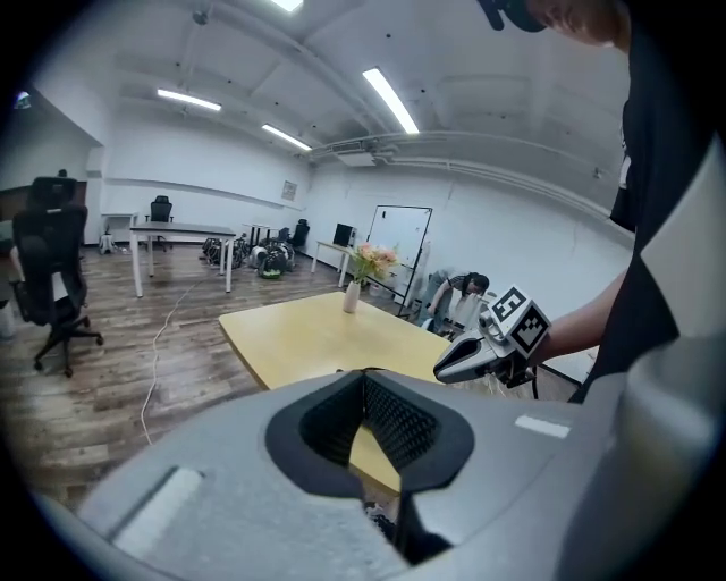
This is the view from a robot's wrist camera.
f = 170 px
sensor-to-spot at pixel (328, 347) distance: 18.3 inches
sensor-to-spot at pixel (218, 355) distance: 41.9 inches
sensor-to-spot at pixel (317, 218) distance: 207.9 inches
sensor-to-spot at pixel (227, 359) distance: 42.3 inches
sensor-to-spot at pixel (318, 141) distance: 153.2 inches
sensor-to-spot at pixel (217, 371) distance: 36.8 inches
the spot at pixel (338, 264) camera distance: 188.7 inches
